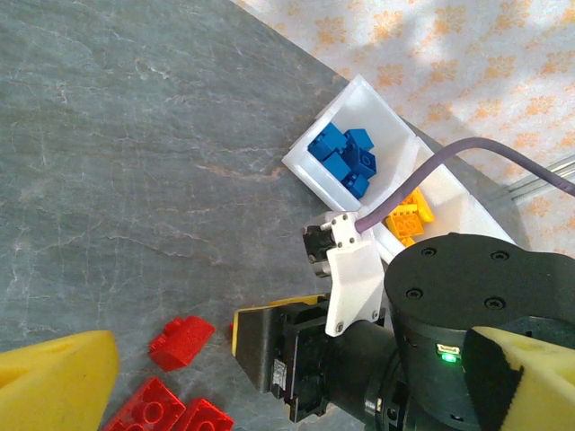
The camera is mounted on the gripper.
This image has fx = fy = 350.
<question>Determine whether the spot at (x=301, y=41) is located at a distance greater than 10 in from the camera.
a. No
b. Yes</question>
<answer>b. Yes</answer>
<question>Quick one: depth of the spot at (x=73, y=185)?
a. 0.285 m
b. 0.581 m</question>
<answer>a. 0.285 m</answer>
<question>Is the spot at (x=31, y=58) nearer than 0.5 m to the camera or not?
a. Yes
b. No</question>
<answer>a. Yes</answer>
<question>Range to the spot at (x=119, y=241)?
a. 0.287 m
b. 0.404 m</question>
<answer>a. 0.287 m</answer>
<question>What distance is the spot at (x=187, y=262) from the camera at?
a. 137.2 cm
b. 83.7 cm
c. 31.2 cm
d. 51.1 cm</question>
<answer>c. 31.2 cm</answer>
